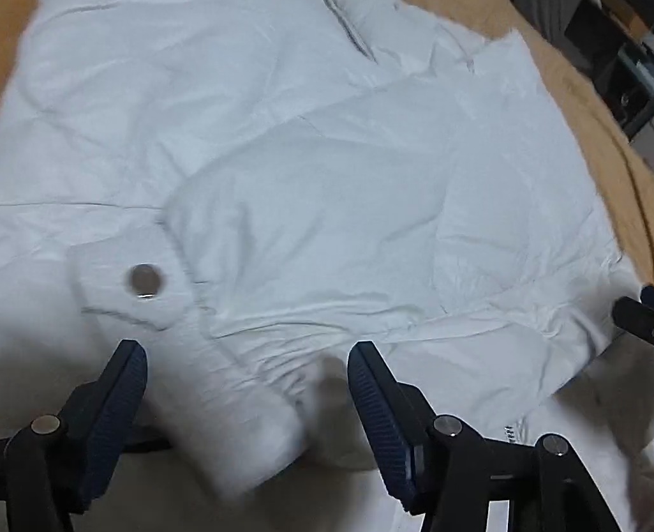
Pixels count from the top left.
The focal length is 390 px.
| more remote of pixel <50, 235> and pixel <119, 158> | pixel <119, 158> |
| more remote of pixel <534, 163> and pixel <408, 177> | pixel <534, 163> |
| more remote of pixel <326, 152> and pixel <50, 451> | pixel <326, 152> |
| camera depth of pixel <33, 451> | 5.4 centimeters |
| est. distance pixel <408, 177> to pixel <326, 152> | 4.8 centimeters |
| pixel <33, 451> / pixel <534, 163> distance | 34.5 centimeters |
